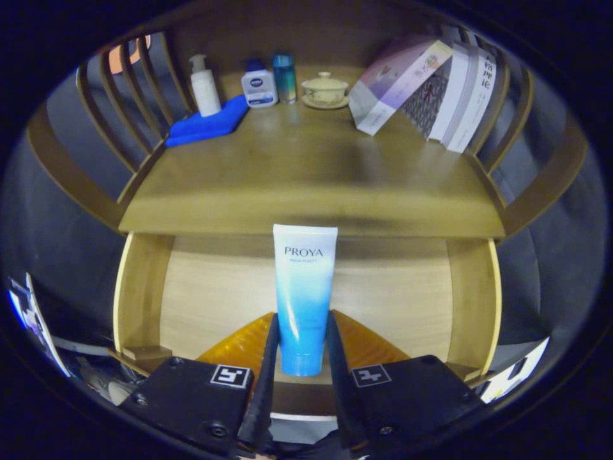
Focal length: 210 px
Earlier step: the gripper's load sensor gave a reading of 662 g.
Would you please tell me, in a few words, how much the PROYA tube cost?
Can't tell from the photo.
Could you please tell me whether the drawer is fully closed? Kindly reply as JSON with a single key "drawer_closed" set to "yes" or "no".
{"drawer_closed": "no"}
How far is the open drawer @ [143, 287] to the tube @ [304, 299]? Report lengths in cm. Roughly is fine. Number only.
27
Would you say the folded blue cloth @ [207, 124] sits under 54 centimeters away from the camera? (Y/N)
Y
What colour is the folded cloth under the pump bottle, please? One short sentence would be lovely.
The folded cloth is blue.
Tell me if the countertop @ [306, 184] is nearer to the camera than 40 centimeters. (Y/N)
Y
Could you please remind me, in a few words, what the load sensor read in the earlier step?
It read 662 g.
